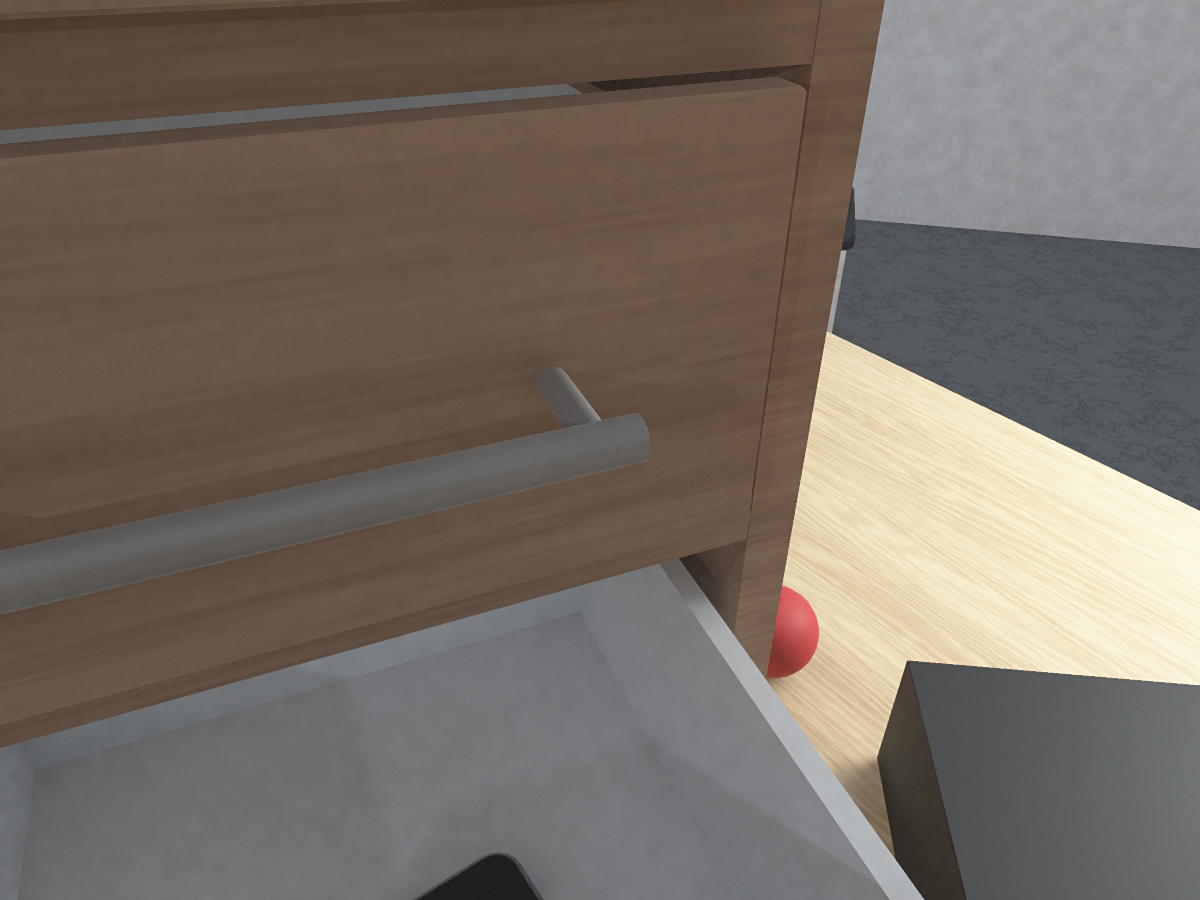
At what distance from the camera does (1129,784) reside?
1.447ft

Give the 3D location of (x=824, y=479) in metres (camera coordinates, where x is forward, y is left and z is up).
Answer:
(0.811, -0.211, -0.028)

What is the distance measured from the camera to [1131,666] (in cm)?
62.7

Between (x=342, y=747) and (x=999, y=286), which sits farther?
(x=999, y=286)

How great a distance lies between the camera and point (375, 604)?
226 mm

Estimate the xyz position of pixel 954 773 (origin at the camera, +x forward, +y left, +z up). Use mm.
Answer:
(446, -183, -167)

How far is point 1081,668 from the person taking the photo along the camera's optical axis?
625 mm

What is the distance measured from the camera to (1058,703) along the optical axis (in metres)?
0.483

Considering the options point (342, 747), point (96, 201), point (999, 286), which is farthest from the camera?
point (999, 286)

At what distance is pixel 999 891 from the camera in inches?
15.56

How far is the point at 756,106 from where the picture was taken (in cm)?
19.2

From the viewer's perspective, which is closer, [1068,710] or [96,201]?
[96,201]

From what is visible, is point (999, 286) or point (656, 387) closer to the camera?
point (656, 387)

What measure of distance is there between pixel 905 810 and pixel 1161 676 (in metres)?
0.266

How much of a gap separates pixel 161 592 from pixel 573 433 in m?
0.104

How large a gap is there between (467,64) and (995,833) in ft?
1.378

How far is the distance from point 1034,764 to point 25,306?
0.481m

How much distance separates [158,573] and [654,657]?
0.221 metres

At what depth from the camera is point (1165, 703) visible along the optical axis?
19.03 inches

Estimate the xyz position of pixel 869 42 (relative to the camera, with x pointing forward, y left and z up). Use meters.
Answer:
(0.207, -0.064, 0.097)

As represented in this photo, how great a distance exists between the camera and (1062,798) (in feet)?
1.425

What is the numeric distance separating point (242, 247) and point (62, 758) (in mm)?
301

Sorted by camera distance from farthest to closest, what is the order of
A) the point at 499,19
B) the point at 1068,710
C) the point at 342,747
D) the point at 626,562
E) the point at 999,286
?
1. the point at 999,286
2. the point at 1068,710
3. the point at 342,747
4. the point at 626,562
5. the point at 499,19
